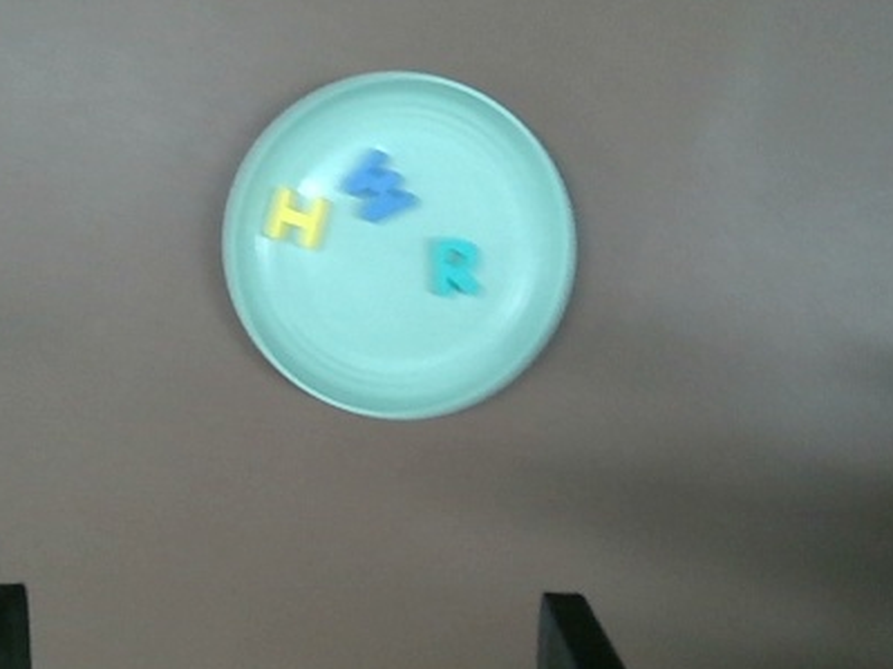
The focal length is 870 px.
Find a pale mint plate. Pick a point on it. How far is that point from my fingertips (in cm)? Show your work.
Where the fingertips would meet: pixel (286, 635), depth ≈ 16.4 cm
Pale mint plate: pixel (401, 236), depth ≈ 52.4 cm
Forward = object depth - fingertip depth = 52.4 - 16.4 = 36.0 cm
Right of the fingertips ≈ 4.7 cm
Down from the fingertips ≈ -10.5 cm
Total distance = √(forward² + right² + down²) = √(36.0² + 4.7² + (-10.5)²) = 37.8 cm
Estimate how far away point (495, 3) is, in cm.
51.4
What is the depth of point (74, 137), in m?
0.531
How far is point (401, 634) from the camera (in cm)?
55.6
